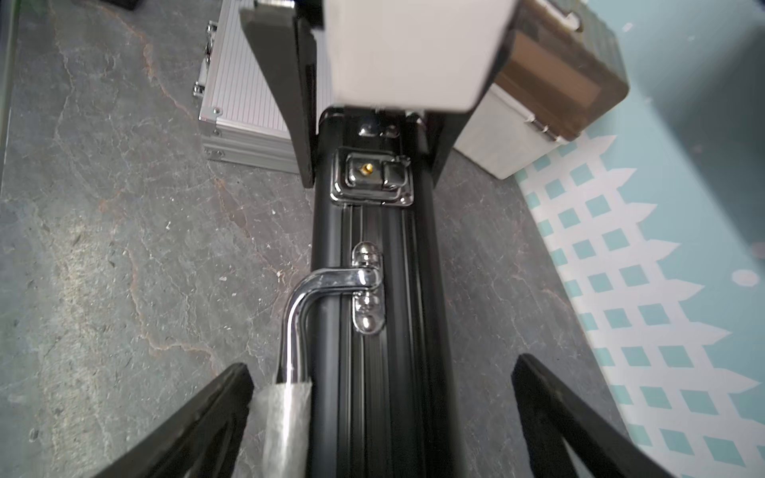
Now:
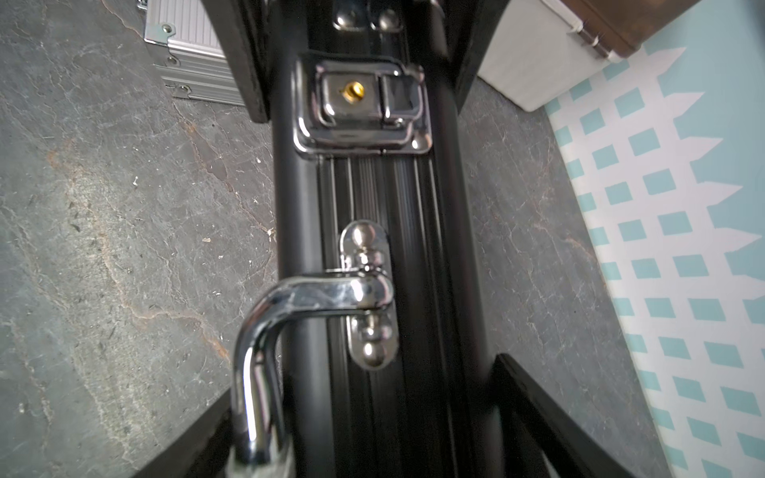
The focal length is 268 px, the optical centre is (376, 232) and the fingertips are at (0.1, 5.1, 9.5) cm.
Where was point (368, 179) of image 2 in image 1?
[372, 218]
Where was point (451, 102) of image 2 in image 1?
[428, 177]
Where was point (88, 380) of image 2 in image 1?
[99, 409]
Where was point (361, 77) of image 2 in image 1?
[372, 161]
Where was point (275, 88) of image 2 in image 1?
[320, 165]
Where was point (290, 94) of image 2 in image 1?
[330, 169]
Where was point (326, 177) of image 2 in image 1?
[347, 216]
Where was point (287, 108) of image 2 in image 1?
[327, 176]
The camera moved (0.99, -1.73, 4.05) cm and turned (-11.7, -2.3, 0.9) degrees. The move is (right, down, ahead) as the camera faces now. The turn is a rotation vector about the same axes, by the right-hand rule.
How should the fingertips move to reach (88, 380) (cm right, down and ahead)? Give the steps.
Match in image 1: (99, 409)
Lens distortion: small
Without the rotation = (99, 409) rotated by (11.7, 2.3, -0.9) degrees = (148, 338)
Shift in x = 148 - 88 = 60 px
Pixels from centre = 148 - 376 = -228 px
Depth = (focal length · move right - pixels from centre · move ahead) / shift = (268 · 0.99 - (-228) · 4.05) / 60 = (265.32 - (-923.4)) / 60 = 1188.72 / 60 = 19.8 cm
Right of the camera ≈ -21.4 cm
Down from the camera ≈ 10.3 cm
From the fingertips = (right, down, depth) - fingertips = (-21.4, 10.3, 19.8) - (0.1, 5.1, 9.5) = (-21.5, 5.2, 10.3) cm
Is that point where the fingertips would close? no
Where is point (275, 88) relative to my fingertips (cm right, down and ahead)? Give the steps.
Match in image 1: (320, 165)
Lens distortion: small
Without the rotation = (320, 165) rotated by (11.7, 2.3, -0.9) degrees = (326, 105)
Shift in x = 326 - 275 = 51 px
Pixels from centre = 326 - 376 = -50 px
Depth = (focal length · move right - pixels from centre · move ahead) / shift = (268 · 0.99 - (-50) · 4.05) / 51 = (265.32 - (-202.5)) / 51 = 467.82 / 51 = 9.2 cm
Right of the camera ≈ -3.5 cm
Down from the camera ≈ -4.6 cm
From the fingertips = (right, down, depth) - fingertips = (-3.5, -4.6, 9.2) - (0.1, 5.1, 9.5) = (-3.6, -9.7, -0.3) cm
Is that point where the fingertips would close? no
